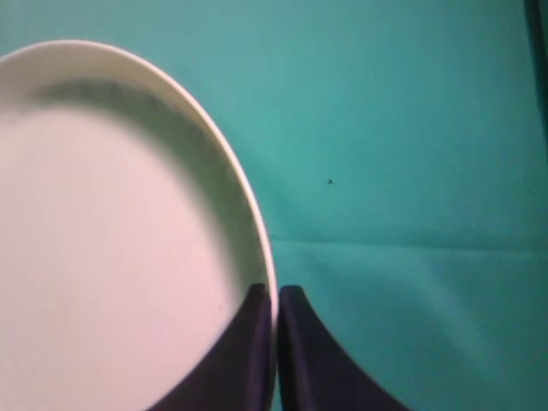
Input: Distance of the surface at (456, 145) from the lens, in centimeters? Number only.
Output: 33.1
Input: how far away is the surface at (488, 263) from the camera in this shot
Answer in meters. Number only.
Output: 0.320
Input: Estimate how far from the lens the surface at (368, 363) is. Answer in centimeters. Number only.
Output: 29.3
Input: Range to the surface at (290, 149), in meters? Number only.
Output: 0.309
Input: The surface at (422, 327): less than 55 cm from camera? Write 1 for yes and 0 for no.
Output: 1
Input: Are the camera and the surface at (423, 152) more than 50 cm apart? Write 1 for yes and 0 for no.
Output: 0
